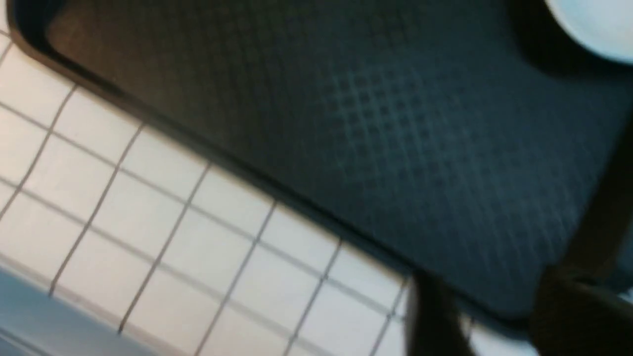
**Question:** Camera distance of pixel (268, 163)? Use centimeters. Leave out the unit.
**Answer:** 27.7

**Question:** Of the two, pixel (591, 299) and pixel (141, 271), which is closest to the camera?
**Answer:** pixel (591, 299)

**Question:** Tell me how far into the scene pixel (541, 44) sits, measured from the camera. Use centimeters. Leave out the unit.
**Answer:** 29.1

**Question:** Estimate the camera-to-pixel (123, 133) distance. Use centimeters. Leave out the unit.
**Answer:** 27.5

